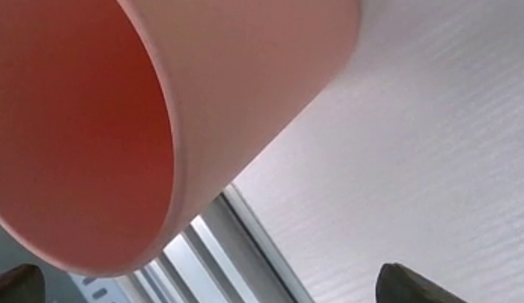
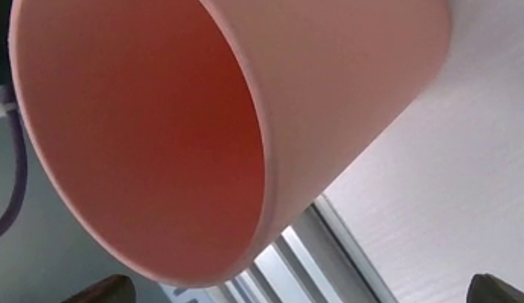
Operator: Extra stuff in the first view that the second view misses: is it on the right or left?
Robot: right
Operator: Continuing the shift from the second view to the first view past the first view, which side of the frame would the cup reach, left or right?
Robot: left
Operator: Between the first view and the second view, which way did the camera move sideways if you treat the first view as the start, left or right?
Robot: left
